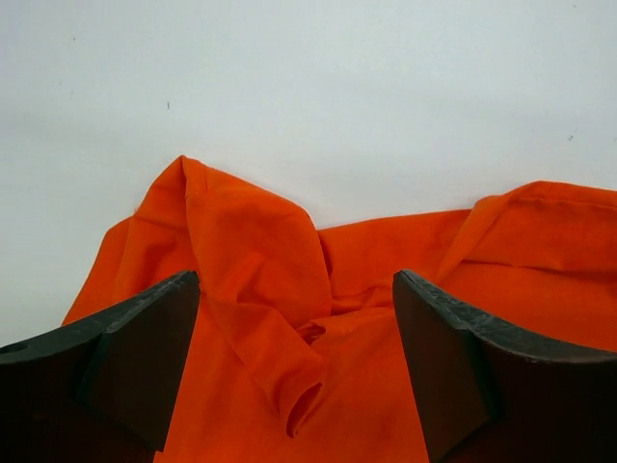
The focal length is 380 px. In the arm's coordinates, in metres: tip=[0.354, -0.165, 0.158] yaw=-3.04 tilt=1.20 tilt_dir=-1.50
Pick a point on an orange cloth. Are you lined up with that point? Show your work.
Orange cloth: at (296, 370)
Spot straight below the gripper: (286, 312)
Gap right in the image: about 0.008 m
Gap up in the image: about -0.040 m
Image right, in the arm's axes = (cos(yaw), sin(yaw)) = (cos(-3.04), sin(-3.04)) = (-0.995, -0.101)
Image up, in the arm's axes = (-sin(yaw), cos(yaw)) = (0.101, -0.995)
Move = gap right * image right + gap up * image up = 0.008 * (-0.995, -0.101) + (-0.040) * (0.101, -0.995) = (-0.012, 0.039) m
Goal = tip + move = (0.354, -0.165) + (-0.012, 0.039) = (0.342, -0.126) m
Length of the move = sqrt((-0.012)^2 + 0.039^2) = 0.041 m
Lined up (within 0.02 m)? 0.041 >= 0.02, so no
